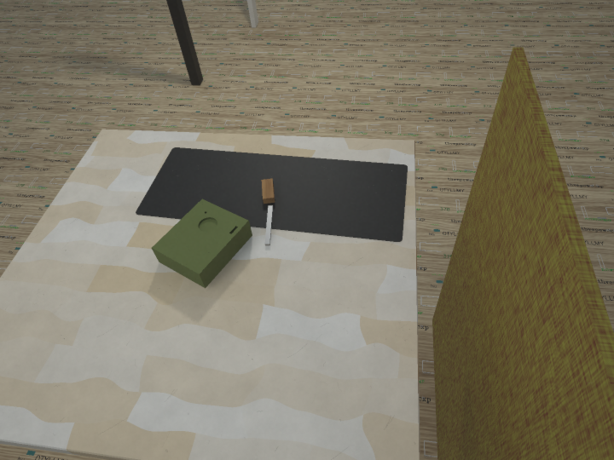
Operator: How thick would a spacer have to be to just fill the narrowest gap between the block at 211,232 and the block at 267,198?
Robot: Roughly 87 mm.
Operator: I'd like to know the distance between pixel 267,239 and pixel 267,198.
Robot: Roughly 114 mm.
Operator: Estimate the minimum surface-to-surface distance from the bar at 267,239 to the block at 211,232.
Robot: Roughly 30 mm.
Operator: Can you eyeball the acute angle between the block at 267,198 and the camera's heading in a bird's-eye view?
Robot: Roughly 1 degree.
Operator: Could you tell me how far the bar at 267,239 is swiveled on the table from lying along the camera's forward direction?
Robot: Roughly 5 degrees.
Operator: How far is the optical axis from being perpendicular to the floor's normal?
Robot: Roughly 50 degrees.
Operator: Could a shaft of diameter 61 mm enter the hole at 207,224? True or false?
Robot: False.
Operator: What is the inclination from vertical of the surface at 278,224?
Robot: Roughly 89 degrees.
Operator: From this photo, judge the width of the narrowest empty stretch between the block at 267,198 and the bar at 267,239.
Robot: Roughly 13 mm.
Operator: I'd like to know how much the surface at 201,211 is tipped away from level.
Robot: Roughly 1 degree.
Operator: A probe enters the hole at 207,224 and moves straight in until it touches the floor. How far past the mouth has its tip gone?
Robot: Roughly 6 mm.
